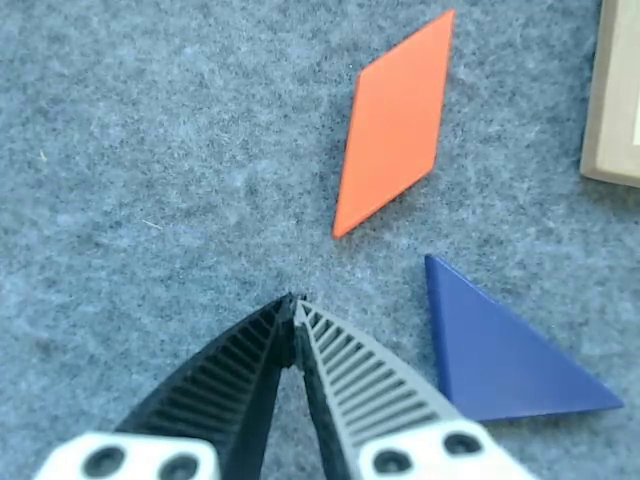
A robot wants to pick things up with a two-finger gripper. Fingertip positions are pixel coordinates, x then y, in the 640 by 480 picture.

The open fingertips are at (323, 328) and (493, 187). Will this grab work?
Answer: No

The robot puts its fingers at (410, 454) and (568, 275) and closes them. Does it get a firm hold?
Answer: Yes

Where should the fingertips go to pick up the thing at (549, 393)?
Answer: [[433, 437], [545, 292]]

